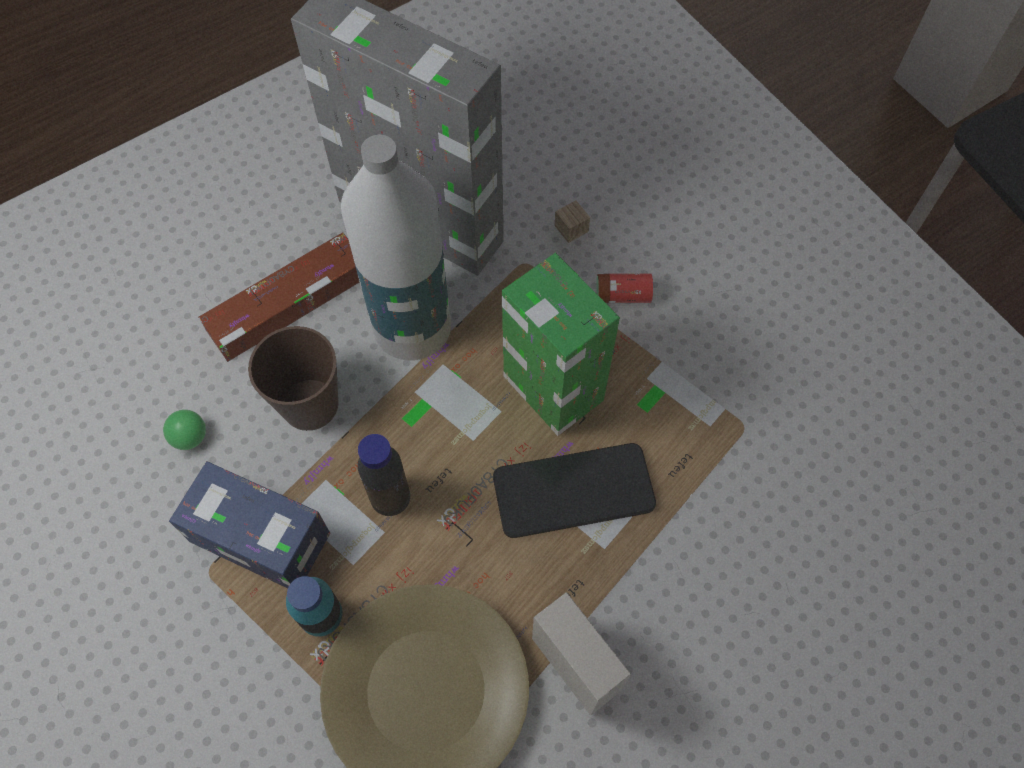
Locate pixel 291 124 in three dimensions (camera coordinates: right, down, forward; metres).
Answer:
(-0.276, -0.325, 1.257)

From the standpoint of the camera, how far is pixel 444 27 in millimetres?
1326

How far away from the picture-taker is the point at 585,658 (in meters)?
0.878

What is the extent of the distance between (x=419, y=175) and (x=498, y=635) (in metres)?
0.441

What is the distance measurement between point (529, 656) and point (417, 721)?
4.81 inches

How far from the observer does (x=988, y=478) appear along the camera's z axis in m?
1.053

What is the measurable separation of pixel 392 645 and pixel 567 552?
196mm

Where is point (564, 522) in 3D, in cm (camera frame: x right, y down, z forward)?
(5.4, 14.1, 102.4)

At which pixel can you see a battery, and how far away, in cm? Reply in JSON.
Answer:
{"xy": [625, 288], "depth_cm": 111.8}

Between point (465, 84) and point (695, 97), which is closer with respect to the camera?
point (465, 84)

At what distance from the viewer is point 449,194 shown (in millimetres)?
1045

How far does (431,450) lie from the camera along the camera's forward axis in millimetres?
1067

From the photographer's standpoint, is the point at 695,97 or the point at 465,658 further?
the point at 695,97

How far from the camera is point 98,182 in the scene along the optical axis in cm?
121.9

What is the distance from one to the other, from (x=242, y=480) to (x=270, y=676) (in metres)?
0.191

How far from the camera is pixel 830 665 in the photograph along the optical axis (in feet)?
3.186

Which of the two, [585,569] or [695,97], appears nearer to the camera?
[585,569]

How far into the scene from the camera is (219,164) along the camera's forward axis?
1231mm
